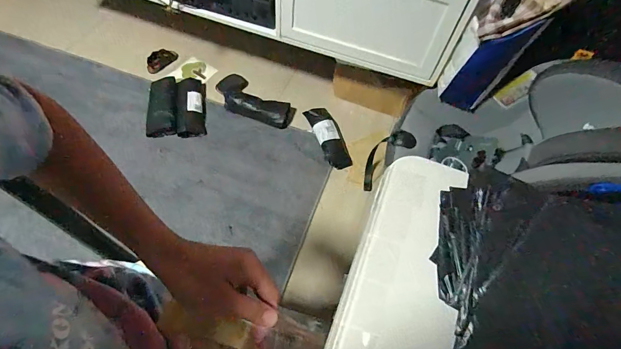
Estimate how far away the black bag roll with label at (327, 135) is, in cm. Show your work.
Endpoints: (314, 108), (345, 168)
Physical size ≈ 27.3 cm
Size in pixels = √((345 − 314)² + (168 − 108)²) = 68 px
Focal length ≈ 330 px
Depth = focal length × physical size ÷ size in pixels = 330 × 27.3 ÷ 68 = 132.5 cm
